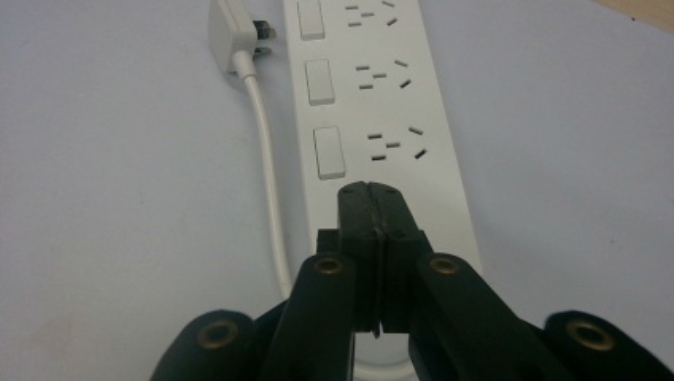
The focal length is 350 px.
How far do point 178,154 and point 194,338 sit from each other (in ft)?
0.59

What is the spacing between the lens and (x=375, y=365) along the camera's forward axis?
180 mm

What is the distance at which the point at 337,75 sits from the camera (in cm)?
20.0

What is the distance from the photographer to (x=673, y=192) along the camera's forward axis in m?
0.21

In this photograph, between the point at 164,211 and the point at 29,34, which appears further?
the point at 29,34

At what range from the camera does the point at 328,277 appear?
0.07 metres

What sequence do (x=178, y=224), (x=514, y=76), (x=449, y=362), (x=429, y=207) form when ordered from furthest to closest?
(x=514, y=76) → (x=178, y=224) → (x=429, y=207) → (x=449, y=362)

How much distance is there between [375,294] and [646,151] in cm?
23.6

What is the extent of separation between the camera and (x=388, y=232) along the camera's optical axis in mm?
79

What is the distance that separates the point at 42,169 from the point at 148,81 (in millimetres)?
82

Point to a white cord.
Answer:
(269, 183)

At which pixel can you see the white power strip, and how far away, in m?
(382, 102), 0.196 m

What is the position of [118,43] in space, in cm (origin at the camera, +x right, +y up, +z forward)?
(-14.8, 9.9, 23.2)

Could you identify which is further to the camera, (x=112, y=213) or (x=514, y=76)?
(x=514, y=76)

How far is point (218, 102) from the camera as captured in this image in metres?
0.22

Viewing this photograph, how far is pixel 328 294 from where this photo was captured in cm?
6.3

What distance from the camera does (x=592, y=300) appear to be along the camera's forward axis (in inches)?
7.53

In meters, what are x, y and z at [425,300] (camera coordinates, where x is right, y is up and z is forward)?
(0.017, -0.021, 0.067)

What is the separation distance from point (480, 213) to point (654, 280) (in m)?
0.10
